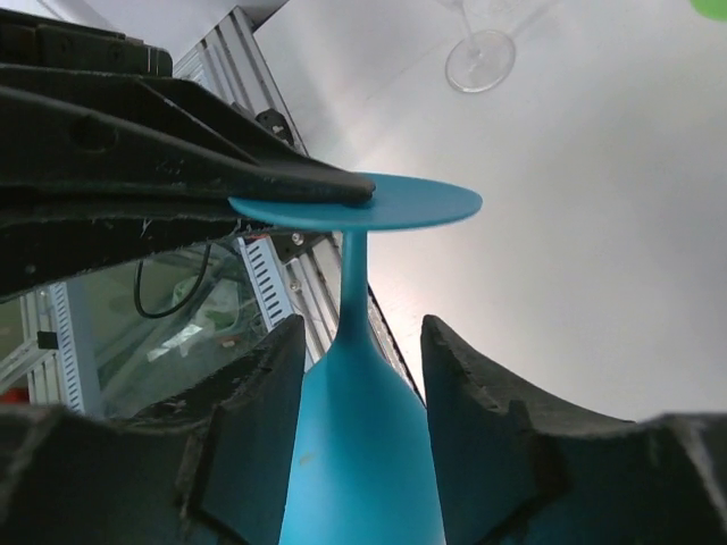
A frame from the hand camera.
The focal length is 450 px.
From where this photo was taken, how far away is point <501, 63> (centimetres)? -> 43.7
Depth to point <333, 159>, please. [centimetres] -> 50.9
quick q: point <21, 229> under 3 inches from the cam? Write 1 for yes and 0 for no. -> 0
